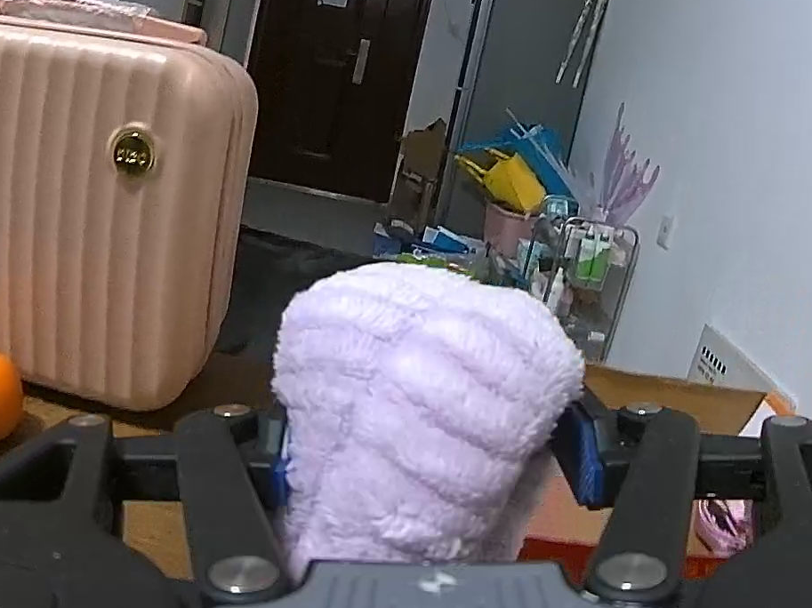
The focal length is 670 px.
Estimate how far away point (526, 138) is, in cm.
256.0
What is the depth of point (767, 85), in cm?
139.6
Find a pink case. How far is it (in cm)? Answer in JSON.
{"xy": [35, 211], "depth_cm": 34.4}
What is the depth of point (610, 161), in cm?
240.5
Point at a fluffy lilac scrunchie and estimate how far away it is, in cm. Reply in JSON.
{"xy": [422, 413], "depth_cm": 10.2}
